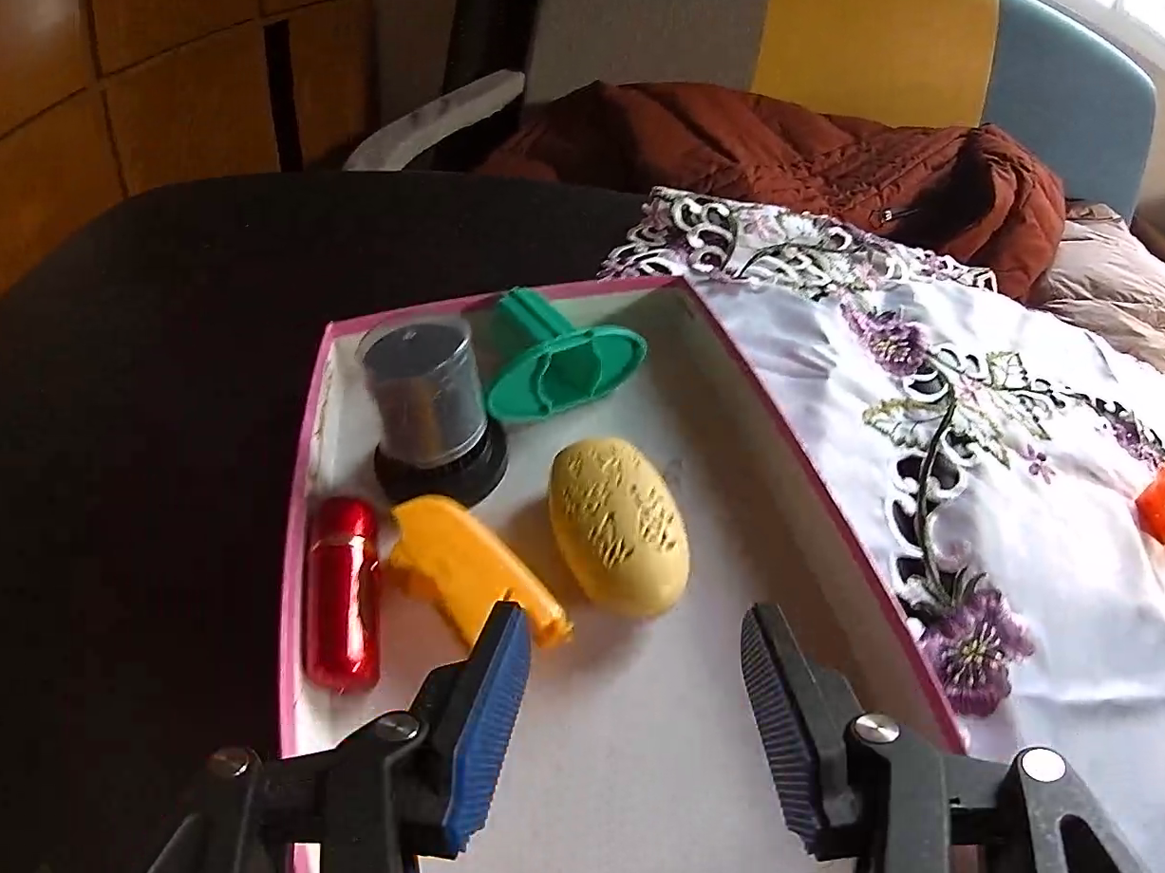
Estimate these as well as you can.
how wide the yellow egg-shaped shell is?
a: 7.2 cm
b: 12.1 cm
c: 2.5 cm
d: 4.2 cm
d
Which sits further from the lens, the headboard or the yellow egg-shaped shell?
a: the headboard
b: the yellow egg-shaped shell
a
